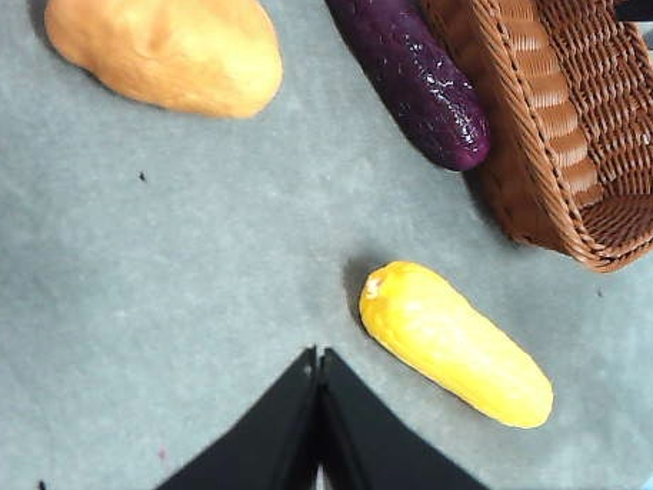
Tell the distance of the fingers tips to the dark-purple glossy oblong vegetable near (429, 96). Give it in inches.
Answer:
It measures 9.8 inches.
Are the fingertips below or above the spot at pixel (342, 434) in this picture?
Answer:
In the picture, the fingertips are above the spot at pixel (342, 434).
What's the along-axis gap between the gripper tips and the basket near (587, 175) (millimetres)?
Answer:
349 millimetres in the pointing direction.
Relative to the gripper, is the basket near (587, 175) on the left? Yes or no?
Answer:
no
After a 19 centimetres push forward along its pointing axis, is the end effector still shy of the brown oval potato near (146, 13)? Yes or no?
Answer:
no
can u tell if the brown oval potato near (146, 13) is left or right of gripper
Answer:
Going by the photo, left.
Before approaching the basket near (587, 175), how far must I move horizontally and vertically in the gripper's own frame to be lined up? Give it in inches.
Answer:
Move the gripper 7.8 inches right and 2.0 inches down.
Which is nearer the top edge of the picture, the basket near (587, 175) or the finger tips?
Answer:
The basket near (587, 175) is closer to the top edge than the finger tips.
